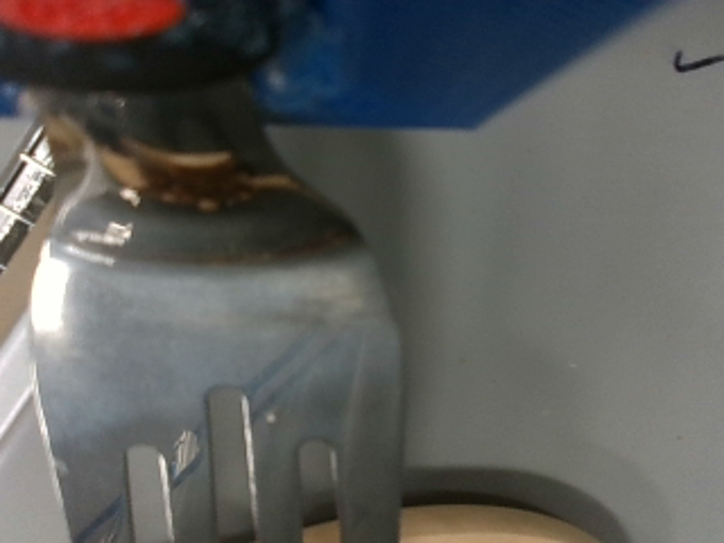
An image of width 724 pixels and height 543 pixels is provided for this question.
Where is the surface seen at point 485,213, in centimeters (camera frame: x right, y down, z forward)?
(2.1, -1.0, 12.9)

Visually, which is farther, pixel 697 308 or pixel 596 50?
pixel 697 308

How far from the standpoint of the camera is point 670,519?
168mm

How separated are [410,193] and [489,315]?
0.101 feet

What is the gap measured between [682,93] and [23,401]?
13.2cm

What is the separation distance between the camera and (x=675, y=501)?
16.6 centimetres

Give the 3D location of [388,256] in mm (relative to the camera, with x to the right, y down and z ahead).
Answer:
(3, -2, 128)

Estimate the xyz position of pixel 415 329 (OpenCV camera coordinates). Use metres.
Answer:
(0.008, 0.012, 0.135)

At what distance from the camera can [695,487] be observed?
6.51 inches

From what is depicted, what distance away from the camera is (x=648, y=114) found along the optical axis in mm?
128

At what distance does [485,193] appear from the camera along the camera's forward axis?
127mm

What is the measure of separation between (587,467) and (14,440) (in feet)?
0.387

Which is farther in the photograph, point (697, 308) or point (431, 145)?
point (697, 308)

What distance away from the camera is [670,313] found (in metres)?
0.145

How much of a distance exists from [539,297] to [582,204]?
2.0 centimetres

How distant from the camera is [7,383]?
12.4 centimetres

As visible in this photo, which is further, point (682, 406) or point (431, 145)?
point (682, 406)

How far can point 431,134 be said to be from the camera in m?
0.122

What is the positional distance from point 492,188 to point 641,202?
1.20 inches

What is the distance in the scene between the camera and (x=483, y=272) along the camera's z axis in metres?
0.133

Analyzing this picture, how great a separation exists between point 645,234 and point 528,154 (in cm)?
3.1
